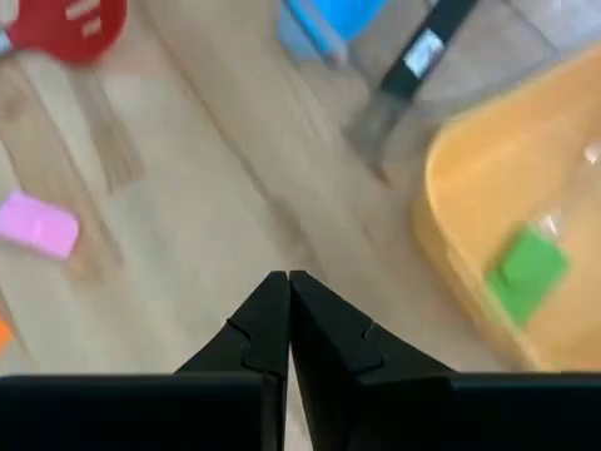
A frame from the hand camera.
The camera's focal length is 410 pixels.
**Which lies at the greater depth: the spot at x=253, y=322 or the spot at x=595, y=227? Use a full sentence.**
As for the spot at x=253, y=322 and the spot at x=595, y=227, the farther away is the spot at x=595, y=227.

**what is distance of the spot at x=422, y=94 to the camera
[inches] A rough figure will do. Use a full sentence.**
The spot at x=422, y=94 lies at roughly 11 inches from the camera.

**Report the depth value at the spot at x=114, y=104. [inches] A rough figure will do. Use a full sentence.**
The spot at x=114, y=104 lies at roughly 11 inches from the camera.

